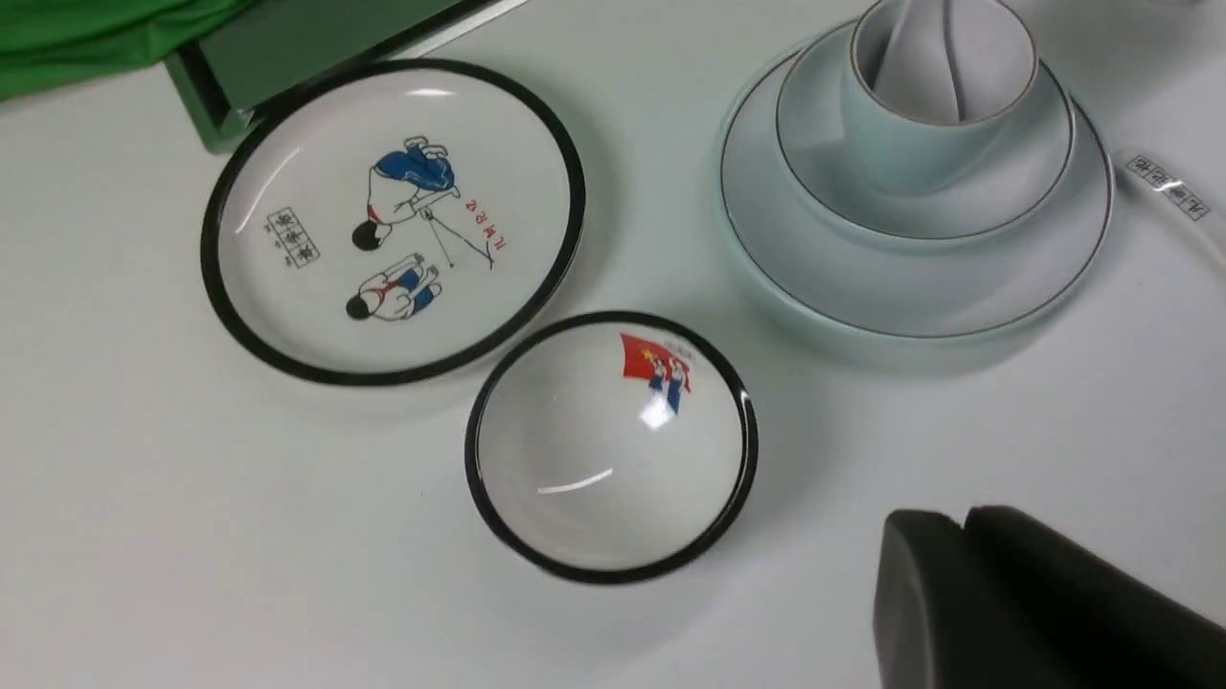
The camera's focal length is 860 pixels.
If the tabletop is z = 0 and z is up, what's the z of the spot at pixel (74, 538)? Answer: 0.0 cm
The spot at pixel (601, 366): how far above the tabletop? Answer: 2.7 cm
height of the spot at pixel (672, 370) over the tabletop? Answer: 2.7 cm
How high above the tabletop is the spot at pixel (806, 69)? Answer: 4.8 cm
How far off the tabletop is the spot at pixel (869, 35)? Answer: 8.5 cm
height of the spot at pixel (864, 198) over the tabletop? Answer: 1.7 cm
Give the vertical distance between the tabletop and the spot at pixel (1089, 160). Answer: 1.8 cm
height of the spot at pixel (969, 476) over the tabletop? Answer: 0.0 cm
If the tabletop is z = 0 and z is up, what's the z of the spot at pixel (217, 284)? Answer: 2.4 cm
